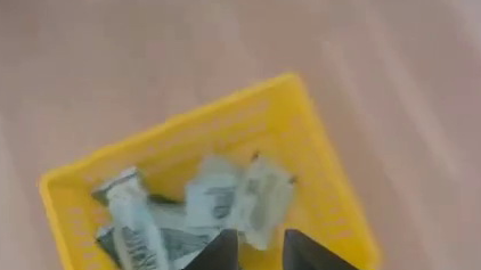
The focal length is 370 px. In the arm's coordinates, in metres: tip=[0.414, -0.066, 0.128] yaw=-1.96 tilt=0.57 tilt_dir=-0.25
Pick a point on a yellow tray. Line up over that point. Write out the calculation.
Yellow tray: pixel (261, 121)
Going straight down, the gripper lands at: (255, 260)
Gap right in the image: about 0.005 m
Gap up in the image: about 0.084 m
Image right, in the arm's axes = (cos(yaw), sin(yaw)) = (cos(-1.96), sin(-1.96)) = (-0.379, -0.925)
Image up, in the arm's axes = (-sin(yaw), cos(yaw)) = (0.925, -0.379)
Move = gap right * image right + gap up * image up = 0.005 * (-0.379, -0.925) + 0.084 * (0.925, -0.379) = (0.076, -0.036) m
Goal = tip + move = (0.414, -0.066) + (0.076, -0.036) = (0.490, -0.102) m
Length of the move = sqrt(0.076^2 + (-0.036)^2) = 0.084 m
Lined up before the move (within 0.02 m)? 0.084 >= 0.02, so no
